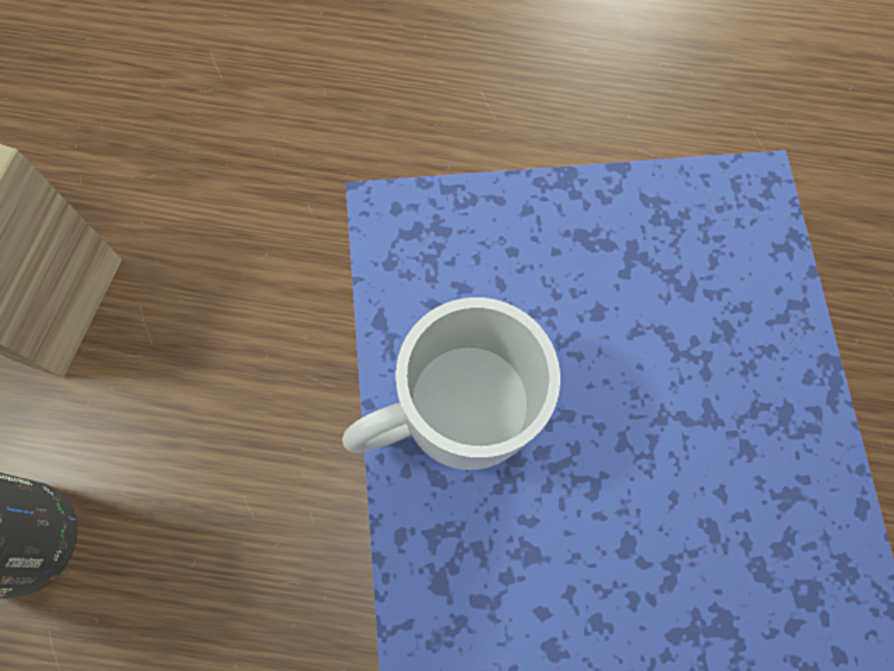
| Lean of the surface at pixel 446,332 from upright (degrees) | 2 deg |
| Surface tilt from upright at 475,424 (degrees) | 90 deg |
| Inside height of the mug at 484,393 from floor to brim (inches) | 2 inches |
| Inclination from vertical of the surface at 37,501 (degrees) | 0 deg |
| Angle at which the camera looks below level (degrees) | 73 deg |
